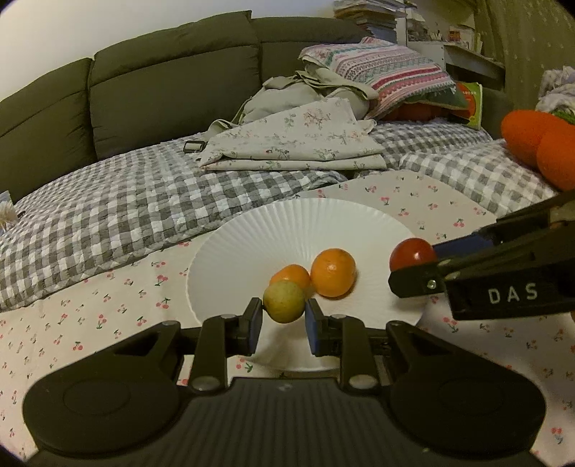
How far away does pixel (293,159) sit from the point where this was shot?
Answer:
Looks like 411 mm.
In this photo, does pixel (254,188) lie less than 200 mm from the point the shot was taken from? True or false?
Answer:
false
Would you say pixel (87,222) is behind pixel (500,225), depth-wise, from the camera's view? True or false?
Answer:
true
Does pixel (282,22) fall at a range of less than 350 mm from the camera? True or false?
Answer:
false
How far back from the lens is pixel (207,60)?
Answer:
Depth: 686 mm.
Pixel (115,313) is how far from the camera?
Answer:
Somewhere near 243 mm.
